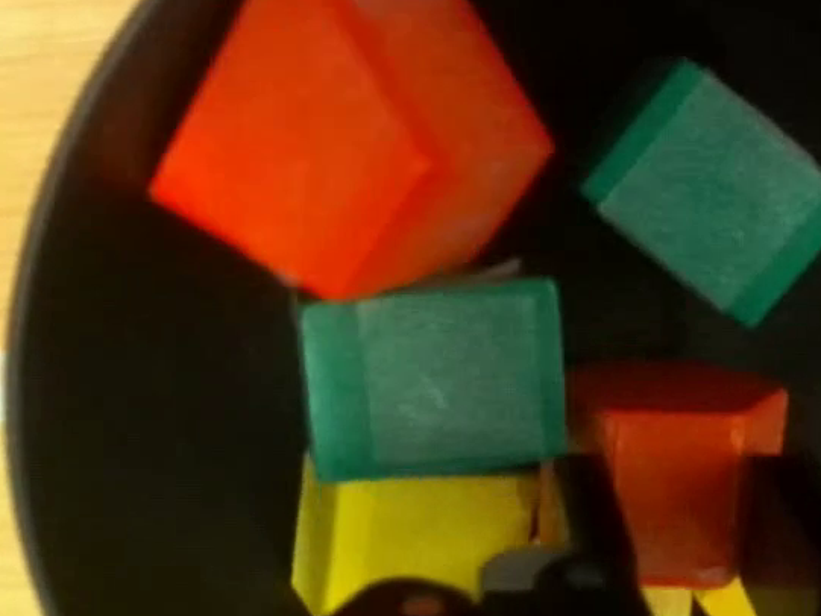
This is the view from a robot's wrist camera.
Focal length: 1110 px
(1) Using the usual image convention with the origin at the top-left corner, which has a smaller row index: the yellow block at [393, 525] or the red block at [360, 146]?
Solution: the red block
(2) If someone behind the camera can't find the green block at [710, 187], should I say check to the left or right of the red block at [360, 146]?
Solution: right
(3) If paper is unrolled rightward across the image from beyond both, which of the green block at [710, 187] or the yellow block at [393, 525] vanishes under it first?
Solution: the yellow block
